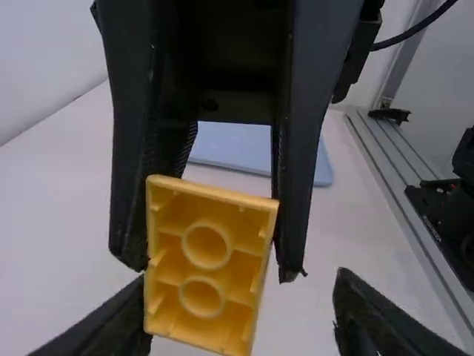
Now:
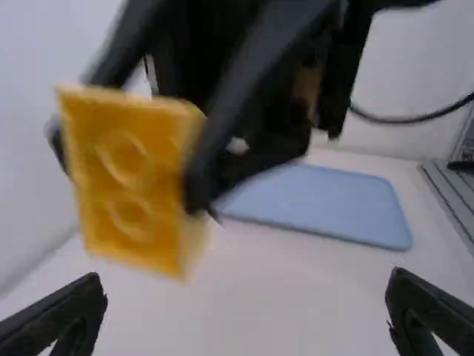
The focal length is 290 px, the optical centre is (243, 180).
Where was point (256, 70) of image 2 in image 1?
moved
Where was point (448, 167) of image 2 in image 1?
[369, 115]
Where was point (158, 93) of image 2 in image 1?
moved
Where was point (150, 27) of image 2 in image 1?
moved
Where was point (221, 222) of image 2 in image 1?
hidden
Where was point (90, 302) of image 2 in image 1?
on the gripper
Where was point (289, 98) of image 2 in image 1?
moved
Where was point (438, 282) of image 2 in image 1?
[352, 212]
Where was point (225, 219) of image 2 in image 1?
hidden
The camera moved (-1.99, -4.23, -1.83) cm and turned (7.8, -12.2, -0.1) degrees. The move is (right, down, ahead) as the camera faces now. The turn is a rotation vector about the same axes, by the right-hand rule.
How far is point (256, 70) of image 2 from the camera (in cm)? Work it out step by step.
Same point in image 1: it moved, so can't triangulate
Estimated depth ≈ 7.4 cm
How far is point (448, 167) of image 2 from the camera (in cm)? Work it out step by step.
Same point in image 1: (369, 115)
Lens distortion: small
Without the rotation = (369, 115) rotated by (-7.8, 12.2, 0.1) degrees = (447, 150)
Shift in y = 150 − 167 = -17 px
Pixels from centre = 150 − 180 = -30 px
Depth = (focal length × move down − pixels from centre × move ahead) ÷ shift = (290 × (-4.23) − (-30) × (-1.83)) ÷ (-17) = (-1226.7 − 54.9) ÷ (-17) = -1281.6 ÷ (-17) = 75.4 cm
